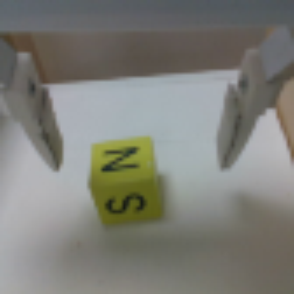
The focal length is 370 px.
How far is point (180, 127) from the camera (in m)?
0.273
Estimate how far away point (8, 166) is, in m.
0.267
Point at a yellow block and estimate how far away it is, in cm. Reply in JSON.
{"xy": [131, 180], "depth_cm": 19.1}
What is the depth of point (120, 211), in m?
0.207
